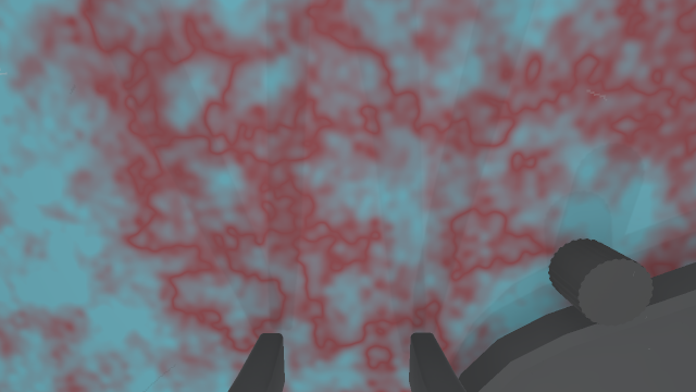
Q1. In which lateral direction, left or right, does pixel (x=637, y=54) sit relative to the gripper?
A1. right

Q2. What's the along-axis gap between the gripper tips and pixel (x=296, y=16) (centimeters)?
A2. 0.8 centimeters

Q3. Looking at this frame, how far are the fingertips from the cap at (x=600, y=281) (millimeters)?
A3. 78 millimeters

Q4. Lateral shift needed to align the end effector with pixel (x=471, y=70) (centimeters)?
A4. right by 3.6 centimeters

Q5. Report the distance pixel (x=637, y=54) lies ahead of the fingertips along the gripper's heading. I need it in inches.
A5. 0.2 inches

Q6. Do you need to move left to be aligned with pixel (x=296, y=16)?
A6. yes

